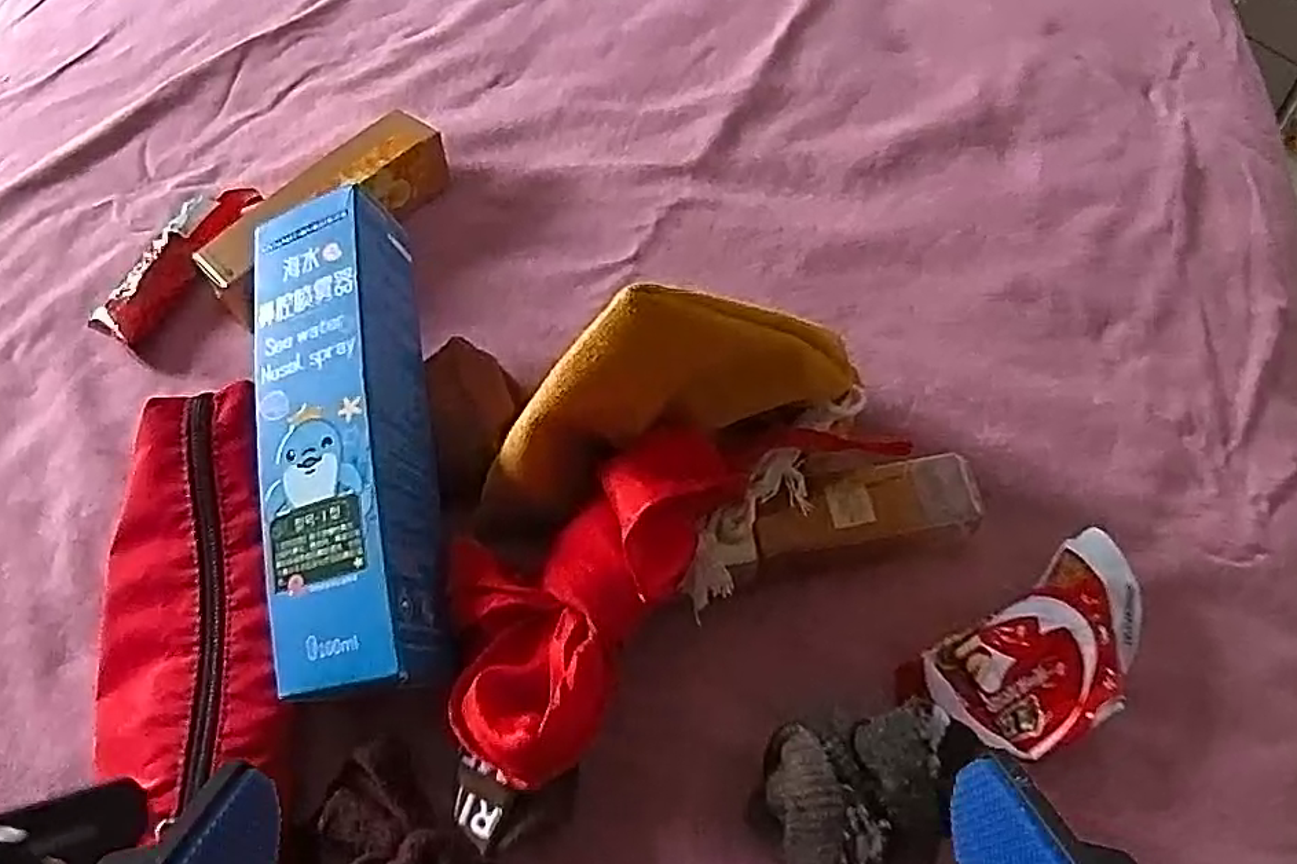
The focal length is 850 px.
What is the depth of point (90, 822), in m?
0.14
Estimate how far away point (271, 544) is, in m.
0.25
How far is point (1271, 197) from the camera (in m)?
0.40
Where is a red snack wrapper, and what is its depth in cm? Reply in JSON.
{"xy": [1029, 678], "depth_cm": 25.5}
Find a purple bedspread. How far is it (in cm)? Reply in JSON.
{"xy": [876, 32], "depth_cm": 44.2}
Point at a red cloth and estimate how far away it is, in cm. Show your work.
Position in the image: (532, 691)
Endpoints: (461, 746), (649, 434)
Apparent size = sqrt((649 - 461)^2 + (746 - 434)^2) = 364 px
Physical size ≈ 10.5 cm
Depth = focal length * physical size / apparent size = 850 * 10.5 / 364 = 24.5 cm
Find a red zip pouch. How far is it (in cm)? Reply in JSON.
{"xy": [189, 672], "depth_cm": 25.7}
